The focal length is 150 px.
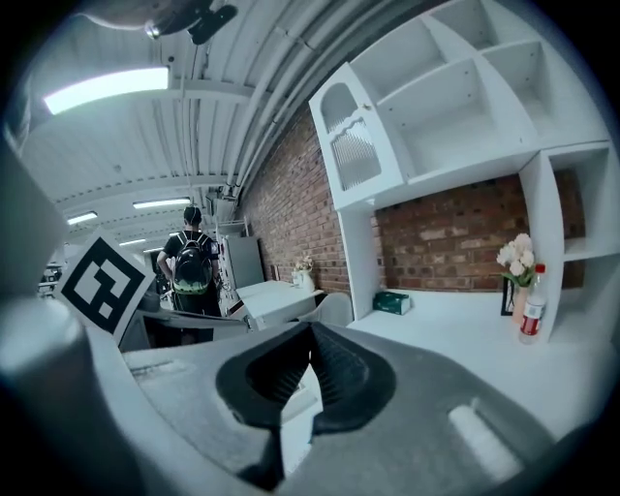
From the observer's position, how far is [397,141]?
427 millimetres

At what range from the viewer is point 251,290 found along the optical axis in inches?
71.20

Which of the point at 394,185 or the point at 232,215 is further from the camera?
the point at 232,215

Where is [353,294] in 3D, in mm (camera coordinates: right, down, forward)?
(198, 207, 637)

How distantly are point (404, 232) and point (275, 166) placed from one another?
1.689 metres

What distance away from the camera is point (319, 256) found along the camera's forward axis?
1306 mm

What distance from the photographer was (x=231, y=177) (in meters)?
2.175

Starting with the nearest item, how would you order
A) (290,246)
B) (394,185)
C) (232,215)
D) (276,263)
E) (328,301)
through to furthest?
(394,185) < (328,301) < (290,246) < (276,263) < (232,215)

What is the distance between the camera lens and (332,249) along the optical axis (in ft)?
3.790

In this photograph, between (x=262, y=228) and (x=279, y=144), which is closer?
(x=279, y=144)

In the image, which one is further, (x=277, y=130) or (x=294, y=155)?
(x=277, y=130)

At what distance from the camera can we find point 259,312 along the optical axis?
1.006 m

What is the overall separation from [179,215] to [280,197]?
4163 millimetres

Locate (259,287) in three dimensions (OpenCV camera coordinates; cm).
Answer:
(-69.4, 53.0, 192.2)

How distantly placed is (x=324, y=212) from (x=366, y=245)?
0.552 meters

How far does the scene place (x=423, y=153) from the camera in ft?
1.577

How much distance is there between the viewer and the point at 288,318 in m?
1.073

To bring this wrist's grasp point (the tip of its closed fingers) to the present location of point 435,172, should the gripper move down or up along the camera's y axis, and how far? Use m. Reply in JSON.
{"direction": "up", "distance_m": 0.268}

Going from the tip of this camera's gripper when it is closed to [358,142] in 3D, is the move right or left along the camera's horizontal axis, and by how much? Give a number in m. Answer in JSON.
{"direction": "right", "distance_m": 0.195}

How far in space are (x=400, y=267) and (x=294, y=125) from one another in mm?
1638

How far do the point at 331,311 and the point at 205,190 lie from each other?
376.3 cm

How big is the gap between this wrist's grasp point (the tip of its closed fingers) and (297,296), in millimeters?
1195

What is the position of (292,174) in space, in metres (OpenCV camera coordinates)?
(-0.186, -0.781, 1.446)

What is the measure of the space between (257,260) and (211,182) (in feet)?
6.173

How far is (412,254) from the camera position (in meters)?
0.676

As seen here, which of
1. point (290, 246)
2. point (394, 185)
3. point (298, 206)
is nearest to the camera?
point (394, 185)

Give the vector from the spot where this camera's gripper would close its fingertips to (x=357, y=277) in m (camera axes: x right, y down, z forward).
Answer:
(0.231, 0.081, 0.549)
